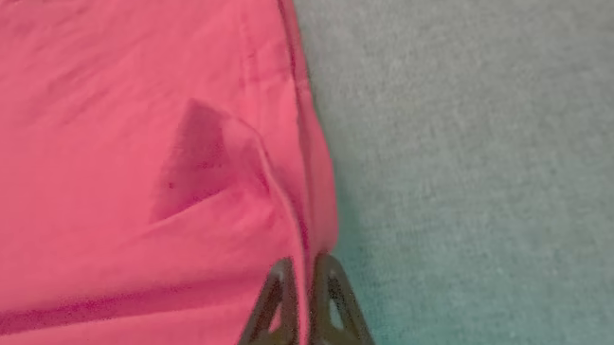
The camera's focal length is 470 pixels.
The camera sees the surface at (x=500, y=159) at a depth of 147 millimetres.
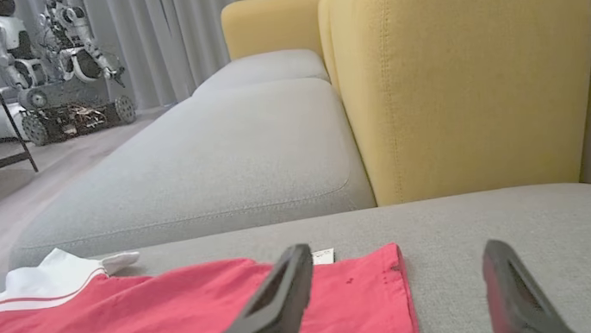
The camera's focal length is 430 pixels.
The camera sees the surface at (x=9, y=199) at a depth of 2191 millimetres.
